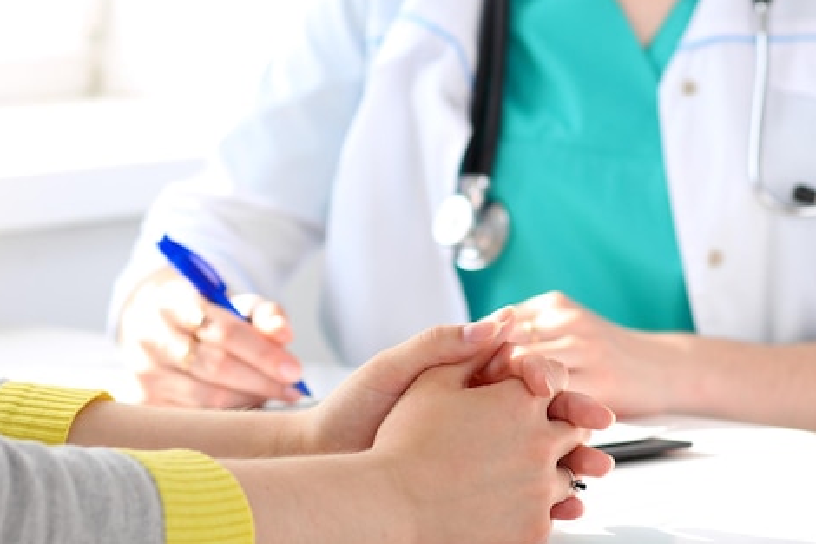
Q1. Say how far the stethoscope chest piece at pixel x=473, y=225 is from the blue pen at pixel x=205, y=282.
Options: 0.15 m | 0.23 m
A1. 0.23 m

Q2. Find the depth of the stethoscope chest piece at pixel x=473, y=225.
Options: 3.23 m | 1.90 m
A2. 1.90 m

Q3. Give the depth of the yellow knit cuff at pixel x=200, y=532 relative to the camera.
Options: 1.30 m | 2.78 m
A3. 1.30 m

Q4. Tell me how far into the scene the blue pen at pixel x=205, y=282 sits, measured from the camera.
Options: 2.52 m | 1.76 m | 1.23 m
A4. 1.76 m

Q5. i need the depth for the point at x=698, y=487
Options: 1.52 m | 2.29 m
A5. 1.52 m

